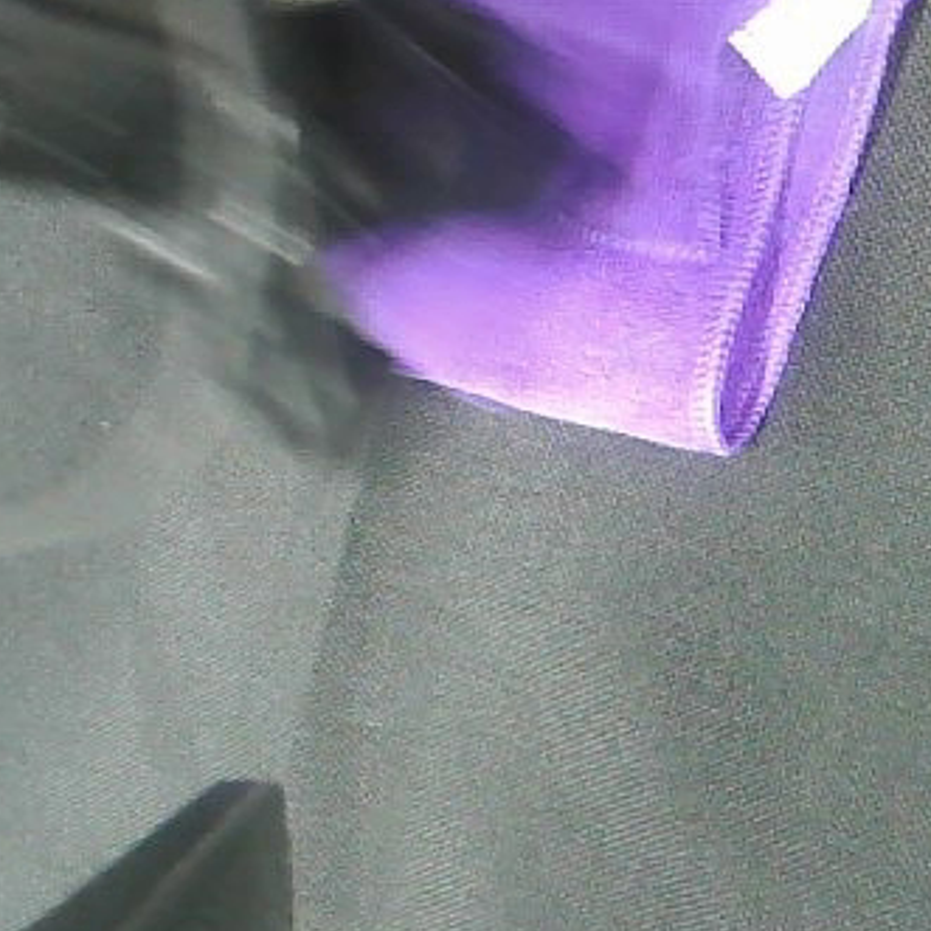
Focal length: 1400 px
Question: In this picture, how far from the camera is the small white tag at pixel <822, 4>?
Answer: 30.1 centimeters

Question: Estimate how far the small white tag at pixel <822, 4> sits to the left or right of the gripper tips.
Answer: 3.6 centimeters right

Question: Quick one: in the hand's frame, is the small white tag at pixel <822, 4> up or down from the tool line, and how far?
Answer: 6.6 centimeters up

